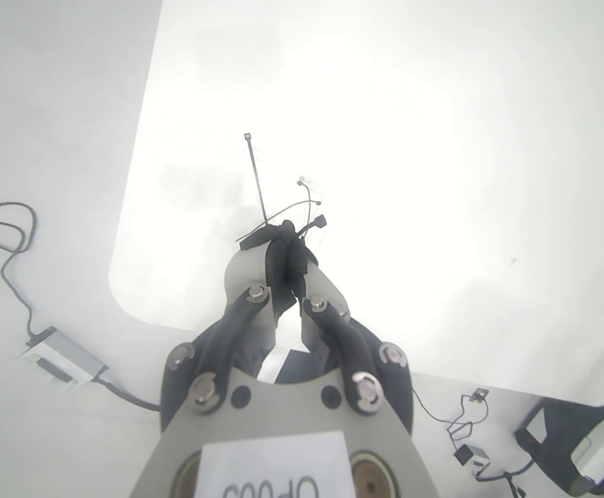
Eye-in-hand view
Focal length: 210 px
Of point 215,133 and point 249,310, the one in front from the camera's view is point 249,310.
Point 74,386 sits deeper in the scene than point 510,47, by 0.674 m.
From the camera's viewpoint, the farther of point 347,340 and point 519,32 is point 519,32.
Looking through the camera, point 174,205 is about 0.204 m away.
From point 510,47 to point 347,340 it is 0.348 m.
